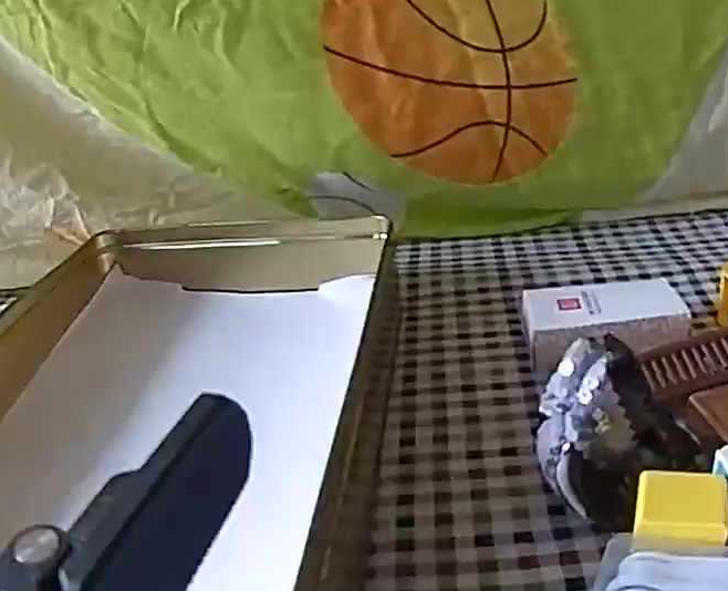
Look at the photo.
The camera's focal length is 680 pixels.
[request] How far away does the surface at <723, 466> sit from the point where this was shot? (in metres)
[reply] 0.197
[request] How far do you reckon the surface at <115, 290> is from the surface at <351, 447>? (in metres)
[reply] 0.256
[request] Out of the surface at <502, 303> and the surface at <351, 447>, which is closer in?
[reply] surface at <351, 447>
[request] Is the surface at <249, 574> more distant from the camera than 0.48m? (Y/N)
[reply] N.
[request] What's the distance to the surface at <374, 62> from the camera position? (in metres)
[reply] 0.385
[request] What's the distance to the surface at <237, 229> from the camera position? (in metres)
[reply] 0.412
